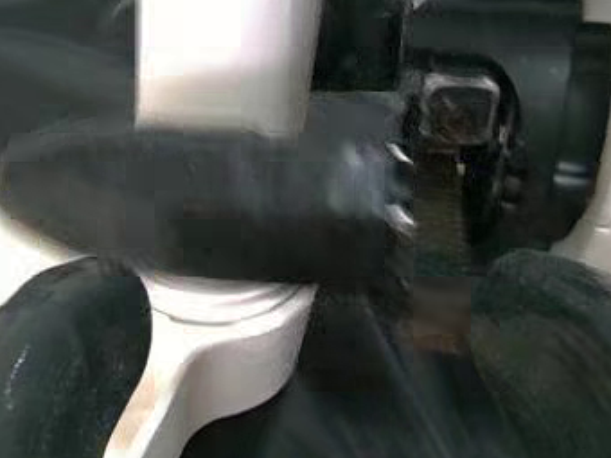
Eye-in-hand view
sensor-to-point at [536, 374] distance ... 8.4 cm
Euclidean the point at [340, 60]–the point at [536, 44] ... 4.8 cm
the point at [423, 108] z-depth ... 11.6 cm
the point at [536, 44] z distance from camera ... 11.4 cm
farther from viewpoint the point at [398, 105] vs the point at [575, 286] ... the point at [398, 105]
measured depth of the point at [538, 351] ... 8.4 cm
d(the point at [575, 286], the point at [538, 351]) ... 0.9 cm
